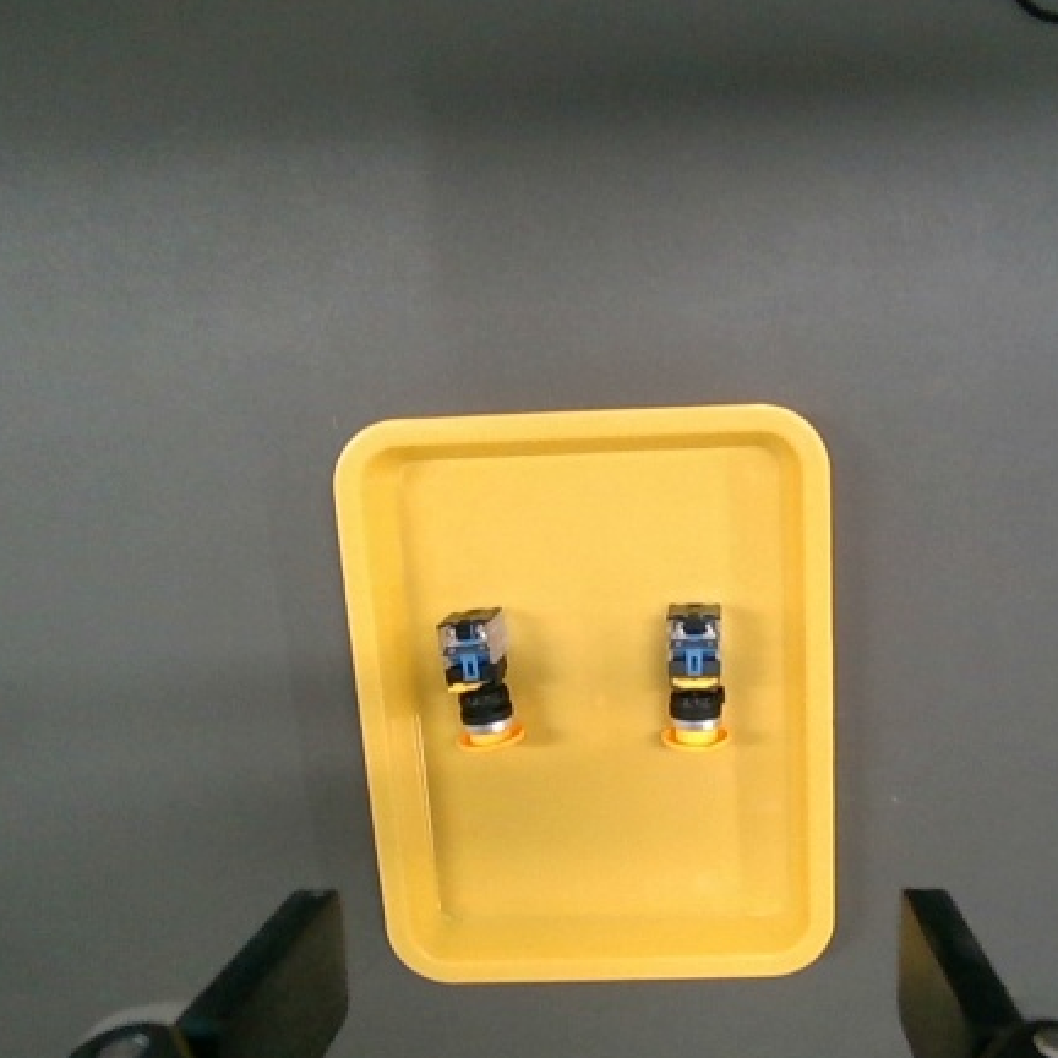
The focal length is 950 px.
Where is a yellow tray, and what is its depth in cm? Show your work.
Pixel: (586, 853)
Edge pixels: (581, 413), (593, 979)
Apparent span = sqrt((593 - 581)^2 + (979 - 413)^2) = 566 px
Actual span ≈ 33.3 cm
Depth = focal length * actual span / apparent span = 950 * 33.3 / 566 = 55.9 cm
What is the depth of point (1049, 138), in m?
0.490
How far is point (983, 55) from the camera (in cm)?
48.3
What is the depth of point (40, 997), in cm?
61.6
